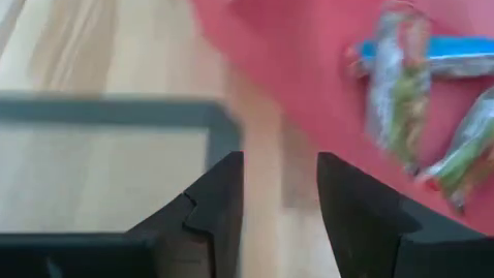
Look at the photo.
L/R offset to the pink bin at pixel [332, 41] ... 2.4in right
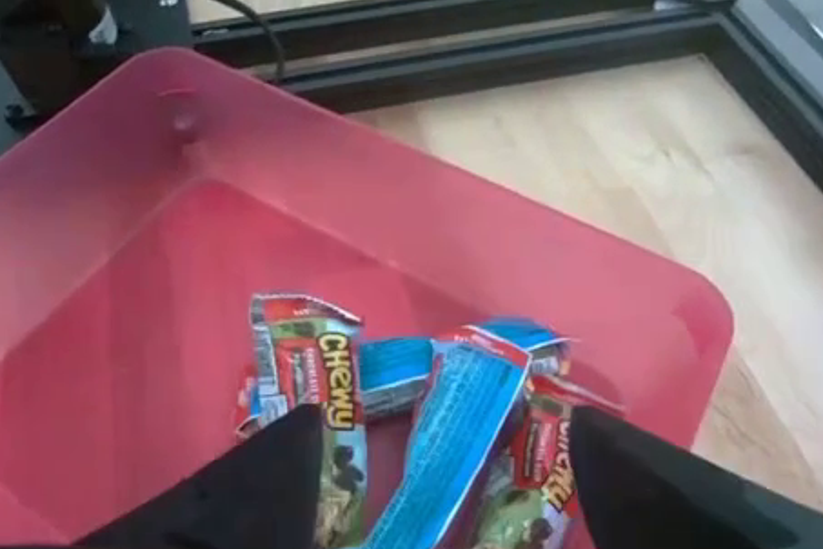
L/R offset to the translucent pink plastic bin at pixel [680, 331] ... 3.6in right
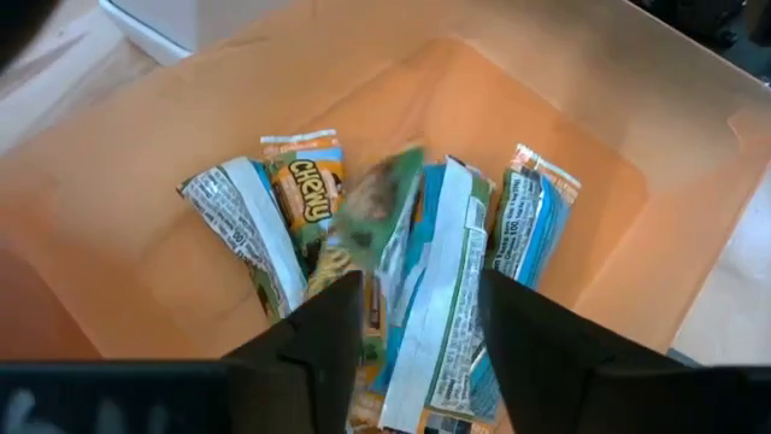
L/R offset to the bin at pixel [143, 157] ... 4.4in left
